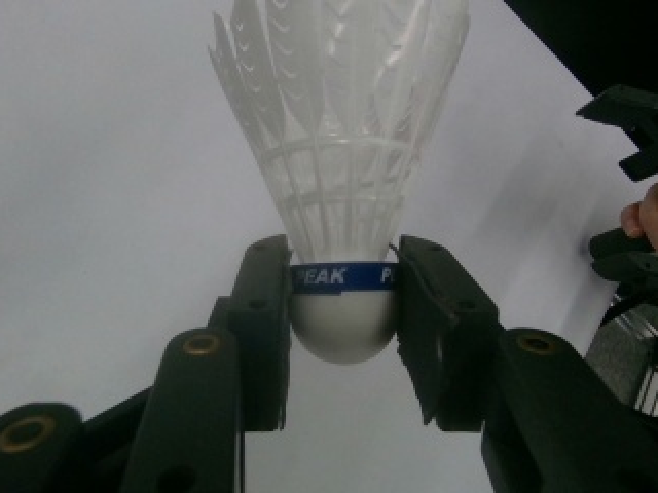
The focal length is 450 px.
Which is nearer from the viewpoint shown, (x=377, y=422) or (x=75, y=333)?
(x=75, y=333)

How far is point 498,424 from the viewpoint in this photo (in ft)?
0.242

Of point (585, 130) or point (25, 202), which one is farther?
point (585, 130)

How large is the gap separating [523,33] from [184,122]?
333 millimetres

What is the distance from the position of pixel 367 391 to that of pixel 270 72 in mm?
218

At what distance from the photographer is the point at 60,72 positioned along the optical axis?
0.783ft

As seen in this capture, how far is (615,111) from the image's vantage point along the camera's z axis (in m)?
0.268

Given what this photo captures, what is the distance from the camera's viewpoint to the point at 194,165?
0.257 meters

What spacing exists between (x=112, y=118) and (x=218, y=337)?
219mm

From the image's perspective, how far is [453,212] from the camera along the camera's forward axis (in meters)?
0.329

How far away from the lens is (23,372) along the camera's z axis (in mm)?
195

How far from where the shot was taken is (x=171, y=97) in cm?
26.3

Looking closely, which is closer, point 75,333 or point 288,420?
point 75,333

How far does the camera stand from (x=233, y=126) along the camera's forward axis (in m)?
0.275

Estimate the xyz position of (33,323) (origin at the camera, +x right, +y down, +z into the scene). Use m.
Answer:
(-0.140, 0.037, 0.202)

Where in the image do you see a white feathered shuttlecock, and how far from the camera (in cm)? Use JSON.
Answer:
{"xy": [342, 155], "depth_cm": 8.3}

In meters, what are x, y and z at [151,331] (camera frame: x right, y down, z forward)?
(-0.091, 0.044, 0.223)

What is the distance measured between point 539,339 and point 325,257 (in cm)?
4.0
